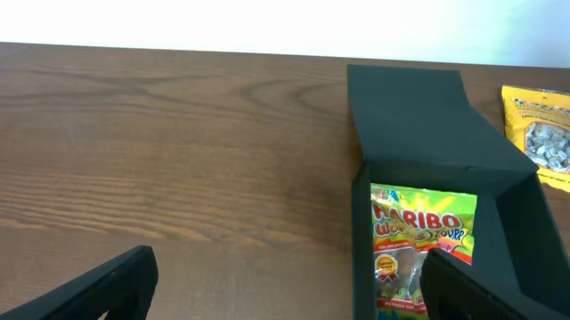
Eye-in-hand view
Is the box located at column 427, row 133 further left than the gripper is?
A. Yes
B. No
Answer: B. No
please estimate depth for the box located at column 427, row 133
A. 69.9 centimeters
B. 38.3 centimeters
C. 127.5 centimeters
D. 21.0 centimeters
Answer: B. 38.3 centimeters
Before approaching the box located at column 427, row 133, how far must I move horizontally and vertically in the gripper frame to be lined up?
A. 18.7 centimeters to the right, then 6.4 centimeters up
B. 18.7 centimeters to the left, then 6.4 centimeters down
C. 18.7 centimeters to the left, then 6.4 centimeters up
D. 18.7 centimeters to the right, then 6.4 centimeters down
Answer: D. 18.7 centimeters to the right, then 6.4 centimeters down
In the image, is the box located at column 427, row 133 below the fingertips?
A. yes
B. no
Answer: B. no
